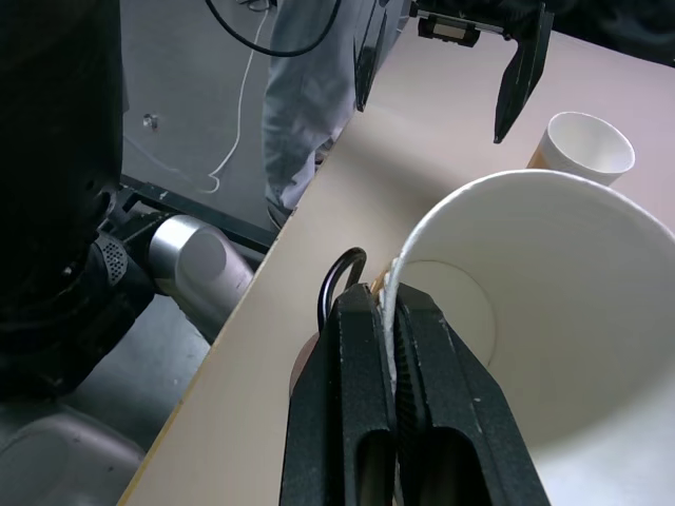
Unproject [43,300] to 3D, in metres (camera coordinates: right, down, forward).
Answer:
(-0.219, 0.036, 0.316)

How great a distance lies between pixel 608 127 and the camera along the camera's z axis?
0.343 metres

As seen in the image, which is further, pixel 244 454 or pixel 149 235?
pixel 149 235

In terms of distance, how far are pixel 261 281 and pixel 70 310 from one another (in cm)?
16.5

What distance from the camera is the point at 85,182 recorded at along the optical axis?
0.255 meters

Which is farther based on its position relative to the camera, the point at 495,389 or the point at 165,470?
the point at 165,470

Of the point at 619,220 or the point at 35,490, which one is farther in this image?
the point at 35,490

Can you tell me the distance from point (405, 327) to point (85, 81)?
0.213m

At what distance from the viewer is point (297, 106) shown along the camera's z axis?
3.039 feet

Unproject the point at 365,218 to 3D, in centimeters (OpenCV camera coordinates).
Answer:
(3.0, -3.0, 36.2)

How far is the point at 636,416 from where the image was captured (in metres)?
0.107

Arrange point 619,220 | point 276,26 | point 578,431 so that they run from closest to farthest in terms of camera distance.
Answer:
1. point 619,220
2. point 578,431
3. point 276,26

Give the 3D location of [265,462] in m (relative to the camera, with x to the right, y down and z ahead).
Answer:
(-0.040, 0.128, 0.255)

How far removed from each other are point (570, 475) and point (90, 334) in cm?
37.8

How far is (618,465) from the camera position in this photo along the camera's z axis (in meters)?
0.105

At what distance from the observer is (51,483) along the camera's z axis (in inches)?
13.26

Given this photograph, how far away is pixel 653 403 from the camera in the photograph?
0.348 ft

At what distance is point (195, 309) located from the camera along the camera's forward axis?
48.1cm

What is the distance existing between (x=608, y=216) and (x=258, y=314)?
0.807 ft

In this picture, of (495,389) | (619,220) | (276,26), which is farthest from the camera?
(276,26)

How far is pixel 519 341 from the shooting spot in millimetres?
143

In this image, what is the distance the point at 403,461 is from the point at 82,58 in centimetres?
22.1

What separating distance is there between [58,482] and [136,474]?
158mm
